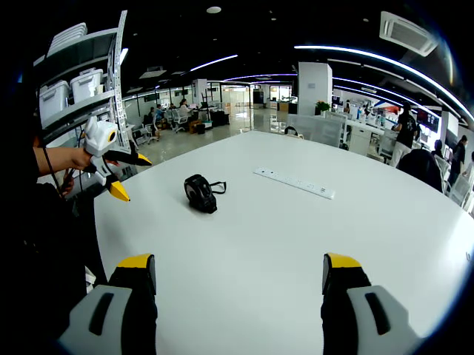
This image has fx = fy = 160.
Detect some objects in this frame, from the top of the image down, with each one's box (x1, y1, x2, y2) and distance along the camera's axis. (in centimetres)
1. green potted plant: [315, 101, 330, 115]; 287.3 cm
2. white office chair: [171, 109, 187, 133]; 464.6 cm
3. white office chair: [164, 109, 173, 124]; 489.9 cm
4. white office chair: [287, 114, 344, 148]; 99.9 cm
5. white office chair: [141, 116, 159, 144]; 406.7 cm
6. white cabinet: [349, 126, 372, 156]; 227.9 cm
7. white ruler: [253, 168, 335, 200]; 47.8 cm
8. black tape measure: [184, 174, 227, 214]; 38.1 cm

